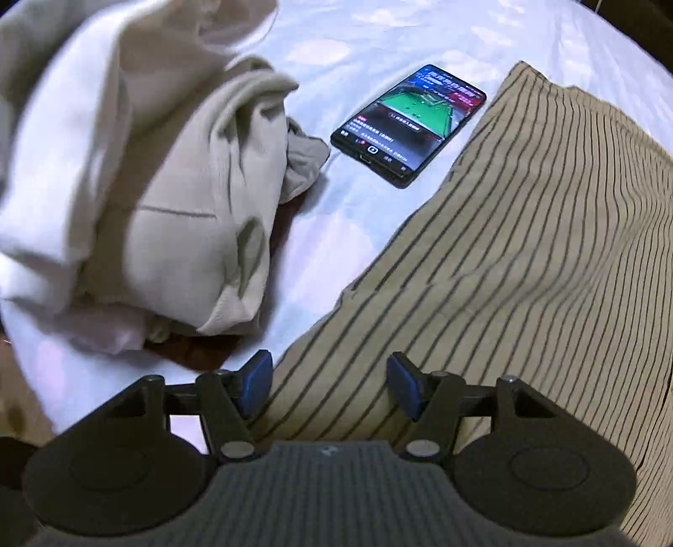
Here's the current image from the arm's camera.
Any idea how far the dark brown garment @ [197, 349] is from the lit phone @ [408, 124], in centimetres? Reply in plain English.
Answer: Close to 25.1cm.
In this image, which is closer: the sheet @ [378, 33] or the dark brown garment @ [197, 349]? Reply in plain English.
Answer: It's the dark brown garment.
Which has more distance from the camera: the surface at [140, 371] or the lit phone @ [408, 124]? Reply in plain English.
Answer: The lit phone @ [408, 124], it's more distant.
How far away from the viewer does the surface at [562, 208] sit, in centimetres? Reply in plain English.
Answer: Estimated at 20.8cm.
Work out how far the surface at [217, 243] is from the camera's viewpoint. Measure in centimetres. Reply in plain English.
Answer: The depth is 13.9cm.
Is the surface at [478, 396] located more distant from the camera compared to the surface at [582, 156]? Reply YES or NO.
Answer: NO
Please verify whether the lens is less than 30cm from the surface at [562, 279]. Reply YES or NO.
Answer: YES
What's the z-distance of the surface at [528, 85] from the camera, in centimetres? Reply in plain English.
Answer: Maybe 26.3cm.
